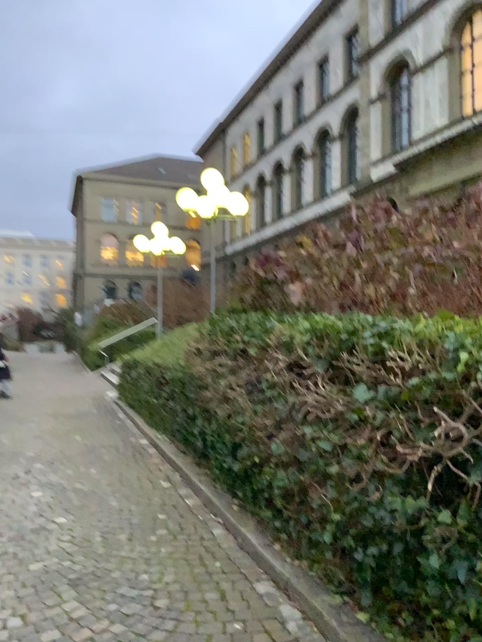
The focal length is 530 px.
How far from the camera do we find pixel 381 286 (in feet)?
12.9

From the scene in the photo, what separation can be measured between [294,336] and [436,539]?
63.4 inches

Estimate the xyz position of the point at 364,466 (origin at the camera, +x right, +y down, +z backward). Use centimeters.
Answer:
(60, 74, -258)

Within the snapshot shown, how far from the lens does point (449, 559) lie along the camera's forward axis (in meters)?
2.05

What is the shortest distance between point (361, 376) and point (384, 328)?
0.27 meters

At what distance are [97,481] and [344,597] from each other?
9.33 feet

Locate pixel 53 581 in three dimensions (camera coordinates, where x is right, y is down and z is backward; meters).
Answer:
(-1.09, 1.56, -3.10)

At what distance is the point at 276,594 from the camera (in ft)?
9.22

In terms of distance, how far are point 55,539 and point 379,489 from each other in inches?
97.6

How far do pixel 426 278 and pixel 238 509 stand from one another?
7.20 feet

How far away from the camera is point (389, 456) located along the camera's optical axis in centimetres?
251

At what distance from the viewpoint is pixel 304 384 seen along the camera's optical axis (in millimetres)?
3240

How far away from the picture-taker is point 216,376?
4.80m

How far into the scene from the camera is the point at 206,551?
11.5 feet

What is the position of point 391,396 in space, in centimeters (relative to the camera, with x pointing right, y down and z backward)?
(71, 39, -249)

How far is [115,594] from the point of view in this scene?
9.55 ft

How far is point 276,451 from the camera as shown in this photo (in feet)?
10.8

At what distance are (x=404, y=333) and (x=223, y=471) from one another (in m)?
2.27
